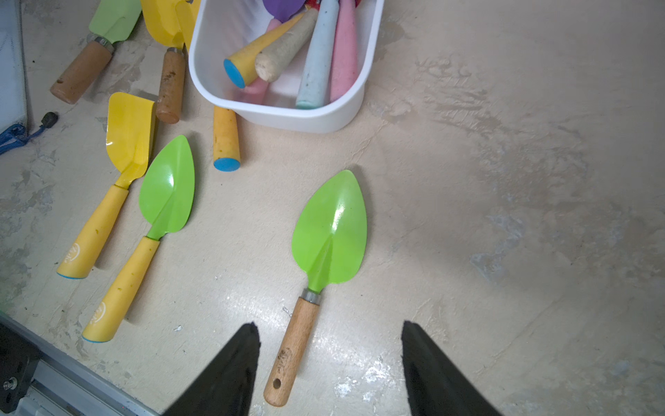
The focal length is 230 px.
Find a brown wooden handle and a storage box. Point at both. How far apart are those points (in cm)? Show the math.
Brown wooden handle: pixel (171, 84), depth ~ 26.8 cm
Storage box: pixel (232, 22), depth ~ 25.6 cm
Offset in the image plane ~ 9.4 cm
Depth offset = 26.8 - 25.6 = 1.2 cm
Straight-line distance = sqrt(offset in the image plane**2 + depth offset**2) = sqrt(9.4**2 + 1.2**2) = 9.5 cm
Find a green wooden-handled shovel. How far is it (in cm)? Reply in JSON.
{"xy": [329, 241], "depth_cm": 23.5}
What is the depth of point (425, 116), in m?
0.238
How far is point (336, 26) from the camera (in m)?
0.231
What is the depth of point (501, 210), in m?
0.215
